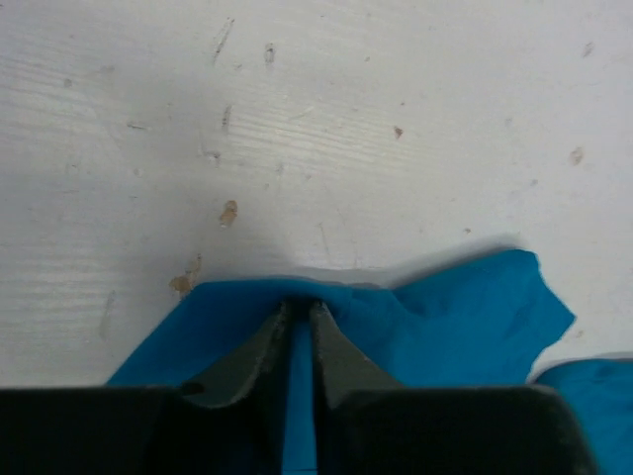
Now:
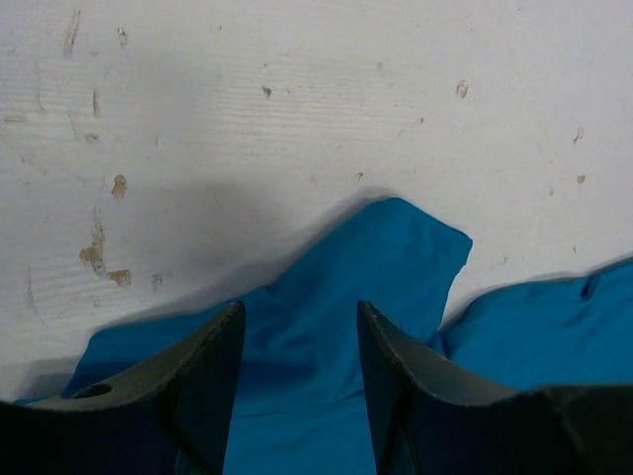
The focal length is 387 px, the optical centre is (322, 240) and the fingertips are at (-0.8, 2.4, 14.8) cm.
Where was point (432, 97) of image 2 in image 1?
[549, 160]
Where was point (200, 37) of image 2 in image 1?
[346, 65]
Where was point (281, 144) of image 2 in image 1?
[399, 189]
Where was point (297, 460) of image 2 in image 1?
out of view
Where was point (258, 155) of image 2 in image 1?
[375, 198]
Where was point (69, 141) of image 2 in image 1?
[190, 156]
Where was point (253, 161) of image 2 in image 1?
[369, 203]
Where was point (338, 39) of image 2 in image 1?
[476, 88]
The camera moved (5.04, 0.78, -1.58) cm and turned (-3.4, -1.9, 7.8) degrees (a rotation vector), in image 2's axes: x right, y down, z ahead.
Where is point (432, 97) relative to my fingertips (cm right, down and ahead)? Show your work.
Same point in image 1: (549, 160)
Lens distortion: small
Corrected for the turn = (549, 160) rotated by (3.4, 1.9, -7.8) degrees = (555, 102)
Disparity in x = 555 - 432 = 123 px
Pixels from centre = 555 - 322 = 233 px
Depth = (focal length * move right - pixels from centre * move ahead) / disparity = (387 * 5.04 - 233 * (-1.58)) / 123 = (1950.48 - (-368.14)) / 123 = 2318.62 / 123 = 18.9 cm
Right of the camera = (x - centre x) * depth / focal length = (432 - 322) * 18.9 / 387 = 5.4 cm
Down from the camera = (y - centre y) * depth / focal length = (97 - 240) * 18.9 / 387 = -7.0 cm
Offset = (right, down, depth) - fingertips = (5.4, -7.0, 18.9) - (-0.8, 2.4, 14.8) = (6.2, -9.4, 4.1) cm
Between the fingers? no
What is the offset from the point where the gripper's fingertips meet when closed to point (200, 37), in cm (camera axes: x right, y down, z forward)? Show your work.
Same point in image 1: (346, 65)
Lens distortion: small
Corrected for the turn = (346, 65) rotated by (3.4, 1.9, -7.8) degrees = (333, 34)
Disparity in x = 333 - 200 = 133 px
Pixels from centre = 333 - 322 = 11 px
Depth = (focal length * move right - pixels from centre * move ahead) / disparity = (387 * 5.04 - 11 * (-1.58)) / 133 = (1950.48 - (-17.38)) / 133 = 1967.86 / 133 = 14.8 cm
Right of the camera ≈ -4.8 cm
Down from the camera ≈ -7.9 cm
Offset = (right, down, depth) - fingertips = (-4.8, -7.9, 14.8) - (-0.8, 2.4, 14.8) = (-4.0, -10.3, 0.0) cm
Between the fingers? no
